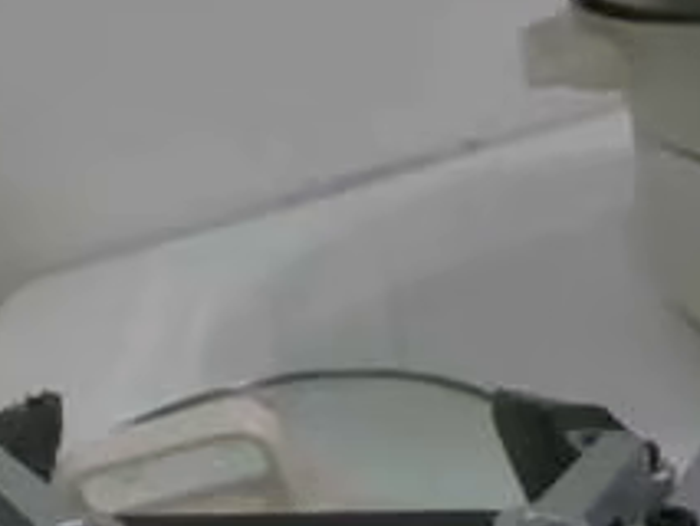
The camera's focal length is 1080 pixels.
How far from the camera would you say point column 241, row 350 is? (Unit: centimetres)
Around 59.3 cm
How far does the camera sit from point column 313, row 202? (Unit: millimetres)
Around 776 mm
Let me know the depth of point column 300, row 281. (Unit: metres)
Around 0.653 m
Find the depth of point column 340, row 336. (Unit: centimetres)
Around 57.7 cm
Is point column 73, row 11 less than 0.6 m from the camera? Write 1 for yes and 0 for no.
0
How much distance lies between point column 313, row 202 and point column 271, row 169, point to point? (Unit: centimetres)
Around 4.1 cm
